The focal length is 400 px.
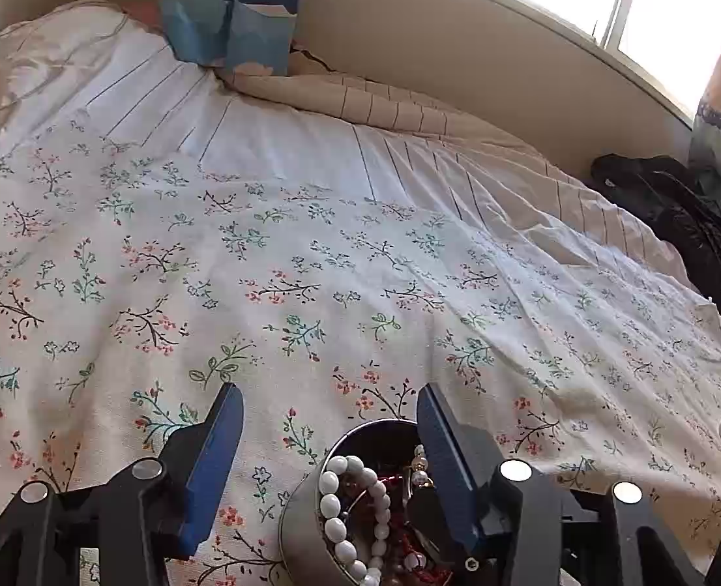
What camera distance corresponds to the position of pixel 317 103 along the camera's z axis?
742mm

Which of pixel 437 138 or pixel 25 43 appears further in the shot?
pixel 437 138

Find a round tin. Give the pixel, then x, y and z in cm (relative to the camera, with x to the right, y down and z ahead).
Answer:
(310, 525), at (-1.8, 9.3, 14.1)

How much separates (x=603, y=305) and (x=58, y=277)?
22.44 inches

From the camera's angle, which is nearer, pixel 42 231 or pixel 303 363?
pixel 303 363

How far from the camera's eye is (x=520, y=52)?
87.9 centimetres

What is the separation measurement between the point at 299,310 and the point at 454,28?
93.2 cm

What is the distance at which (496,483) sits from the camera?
73 millimetres

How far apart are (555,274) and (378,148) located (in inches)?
14.30

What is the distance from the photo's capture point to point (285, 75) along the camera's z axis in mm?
767

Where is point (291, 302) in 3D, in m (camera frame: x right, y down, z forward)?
(-0.050, 0.007, 0.293)

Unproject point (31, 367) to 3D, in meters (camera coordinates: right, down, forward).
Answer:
(-0.195, 0.046, 0.177)

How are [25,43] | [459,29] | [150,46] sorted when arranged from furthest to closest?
[459,29] → [150,46] → [25,43]

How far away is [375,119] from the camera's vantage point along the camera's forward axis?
762 millimetres

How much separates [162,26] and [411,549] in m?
0.872

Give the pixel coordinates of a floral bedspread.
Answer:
(133, 271)

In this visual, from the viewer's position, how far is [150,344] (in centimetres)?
21.2

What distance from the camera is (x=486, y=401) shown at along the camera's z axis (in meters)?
0.273

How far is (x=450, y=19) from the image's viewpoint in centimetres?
83.2
